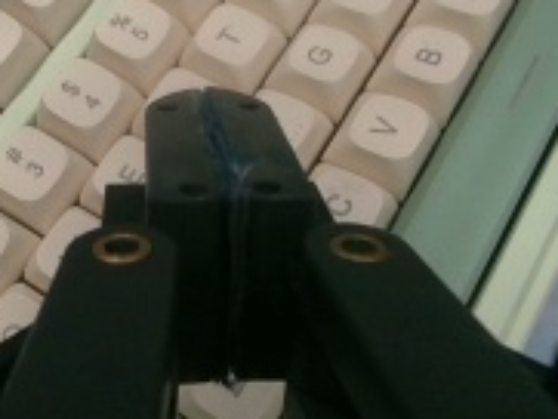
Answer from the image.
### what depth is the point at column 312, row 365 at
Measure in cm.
8.3

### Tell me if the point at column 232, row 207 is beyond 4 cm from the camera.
Yep

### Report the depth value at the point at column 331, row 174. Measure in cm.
13.0

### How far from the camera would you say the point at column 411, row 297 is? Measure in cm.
7.4

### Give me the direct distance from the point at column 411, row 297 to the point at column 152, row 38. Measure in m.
0.089

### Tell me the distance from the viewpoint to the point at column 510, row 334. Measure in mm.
128

